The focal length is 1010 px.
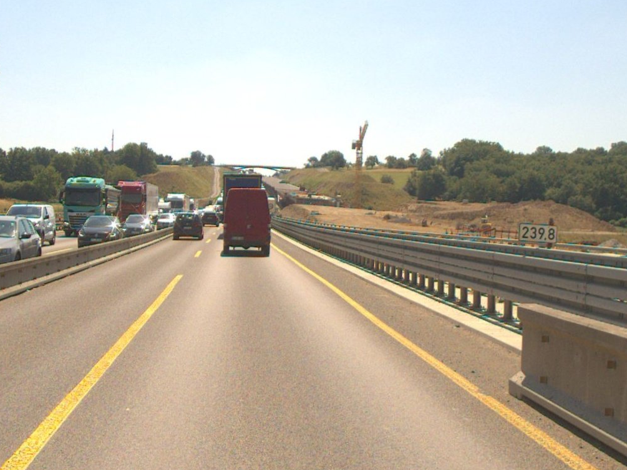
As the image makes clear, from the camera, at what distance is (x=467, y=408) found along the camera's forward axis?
859 cm

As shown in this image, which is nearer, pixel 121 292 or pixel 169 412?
pixel 169 412

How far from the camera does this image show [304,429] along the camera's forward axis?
7.45 metres

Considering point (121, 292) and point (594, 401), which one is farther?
point (121, 292)

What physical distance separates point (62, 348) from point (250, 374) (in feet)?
8.78

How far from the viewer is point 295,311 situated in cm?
1696

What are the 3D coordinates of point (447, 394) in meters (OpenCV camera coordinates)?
(1.19, 1.36, 9.13)

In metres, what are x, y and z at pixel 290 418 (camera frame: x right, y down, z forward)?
(-0.18, 1.37, 7.90)

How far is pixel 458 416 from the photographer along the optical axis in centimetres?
820

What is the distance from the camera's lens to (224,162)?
66.0 m

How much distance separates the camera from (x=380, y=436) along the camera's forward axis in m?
7.31

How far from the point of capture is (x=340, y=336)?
13521mm

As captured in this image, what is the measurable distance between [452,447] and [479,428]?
720mm

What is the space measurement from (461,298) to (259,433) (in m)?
12.2

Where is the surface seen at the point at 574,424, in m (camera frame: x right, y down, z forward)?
(2.01, 1.40, 7.99)

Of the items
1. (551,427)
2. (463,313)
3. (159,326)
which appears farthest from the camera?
(463,313)

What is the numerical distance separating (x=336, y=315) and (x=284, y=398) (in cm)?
769

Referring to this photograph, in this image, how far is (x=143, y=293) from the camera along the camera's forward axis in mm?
20027

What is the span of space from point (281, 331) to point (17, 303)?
588 centimetres

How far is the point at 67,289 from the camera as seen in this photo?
805 inches

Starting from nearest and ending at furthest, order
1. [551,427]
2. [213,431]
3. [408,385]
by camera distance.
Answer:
1. [213,431]
2. [551,427]
3. [408,385]

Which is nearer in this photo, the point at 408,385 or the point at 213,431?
the point at 213,431

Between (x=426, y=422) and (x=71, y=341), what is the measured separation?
5.76 meters
